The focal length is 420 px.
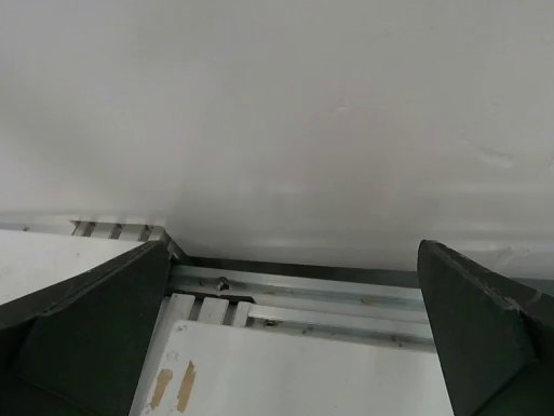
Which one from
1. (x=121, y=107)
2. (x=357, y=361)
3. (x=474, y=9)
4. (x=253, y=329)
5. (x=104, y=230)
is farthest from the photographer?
(x=104, y=230)

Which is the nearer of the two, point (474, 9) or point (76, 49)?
point (474, 9)

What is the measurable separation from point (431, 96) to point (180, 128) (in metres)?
0.143

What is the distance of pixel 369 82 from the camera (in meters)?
0.197

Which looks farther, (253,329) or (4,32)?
(253,329)

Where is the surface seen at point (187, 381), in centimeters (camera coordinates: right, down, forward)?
(-6.0, 11.7, 28.9)

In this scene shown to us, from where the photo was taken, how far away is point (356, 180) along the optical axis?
26.3 centimetres

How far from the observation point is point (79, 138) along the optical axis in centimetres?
28.6

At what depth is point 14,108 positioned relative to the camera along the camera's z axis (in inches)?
10.69

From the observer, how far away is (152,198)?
1.090 feet

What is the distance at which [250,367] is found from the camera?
0.285m

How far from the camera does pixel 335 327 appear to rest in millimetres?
299

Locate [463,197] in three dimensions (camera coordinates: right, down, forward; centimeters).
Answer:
(11.6, -0.7, 25.4)

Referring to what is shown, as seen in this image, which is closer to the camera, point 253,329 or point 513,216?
point 513,216

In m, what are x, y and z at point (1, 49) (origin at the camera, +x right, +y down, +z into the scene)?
(-0.145, -0.084, 0.231)

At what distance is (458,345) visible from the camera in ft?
0.356

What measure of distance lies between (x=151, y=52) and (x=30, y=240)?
0.259 m

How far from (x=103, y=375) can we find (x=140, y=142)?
0.190 metres

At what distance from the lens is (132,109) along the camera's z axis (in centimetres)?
25.0

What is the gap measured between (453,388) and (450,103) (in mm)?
134

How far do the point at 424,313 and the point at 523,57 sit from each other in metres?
0.188

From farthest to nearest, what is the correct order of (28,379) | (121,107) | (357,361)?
(357,361)
(121,107)
(28,379)

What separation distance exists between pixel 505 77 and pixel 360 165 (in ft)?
0.307
